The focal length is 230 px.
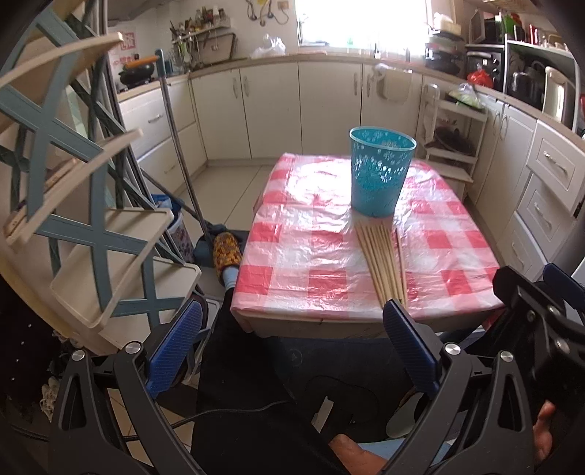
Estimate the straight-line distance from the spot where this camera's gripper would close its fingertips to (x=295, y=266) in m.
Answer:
0.228

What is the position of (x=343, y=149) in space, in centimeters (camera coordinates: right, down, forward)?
(34.6, -57.7, 137.0)

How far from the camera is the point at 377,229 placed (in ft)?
1.368

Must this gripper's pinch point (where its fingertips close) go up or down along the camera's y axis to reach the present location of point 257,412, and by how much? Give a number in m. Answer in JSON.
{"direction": "down", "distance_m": 0.205}

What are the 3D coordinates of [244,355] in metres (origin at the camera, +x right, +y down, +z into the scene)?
(-0.080, 0.203, 0.343)

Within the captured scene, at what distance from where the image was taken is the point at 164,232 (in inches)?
23.05

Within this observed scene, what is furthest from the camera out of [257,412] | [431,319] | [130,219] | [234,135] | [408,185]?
[234,135]

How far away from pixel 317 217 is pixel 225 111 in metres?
1.285

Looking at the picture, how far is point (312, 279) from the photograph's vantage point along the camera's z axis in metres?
0.336

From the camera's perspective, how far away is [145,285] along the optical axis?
1.007 feet

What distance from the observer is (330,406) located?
47.9 centimetres

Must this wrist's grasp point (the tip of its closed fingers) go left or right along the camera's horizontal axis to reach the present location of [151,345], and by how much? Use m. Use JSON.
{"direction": "left", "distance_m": 0.055}

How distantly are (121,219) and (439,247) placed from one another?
63.8 cm

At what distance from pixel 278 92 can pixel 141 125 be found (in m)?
0.827

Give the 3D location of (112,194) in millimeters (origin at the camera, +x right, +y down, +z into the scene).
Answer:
(-461, -111, 438)

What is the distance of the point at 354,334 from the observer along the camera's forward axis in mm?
307

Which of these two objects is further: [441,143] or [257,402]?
[441,143]

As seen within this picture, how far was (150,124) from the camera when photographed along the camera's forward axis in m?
0.946

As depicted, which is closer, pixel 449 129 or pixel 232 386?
pixel 232 386

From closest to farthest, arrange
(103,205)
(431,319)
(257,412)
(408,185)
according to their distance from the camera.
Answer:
(103,205), (257,412), (431,319), (408,185)

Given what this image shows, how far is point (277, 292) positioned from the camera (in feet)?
1.043

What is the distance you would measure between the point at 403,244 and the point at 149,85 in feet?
4.496

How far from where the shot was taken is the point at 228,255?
794 millimetres

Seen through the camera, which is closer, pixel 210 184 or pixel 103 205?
pixel 103 205

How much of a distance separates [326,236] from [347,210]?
0.094 m

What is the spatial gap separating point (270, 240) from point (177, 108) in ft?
4.314

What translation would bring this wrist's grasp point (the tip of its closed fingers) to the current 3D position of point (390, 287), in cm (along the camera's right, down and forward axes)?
(15.1, 4.1, 18.1)
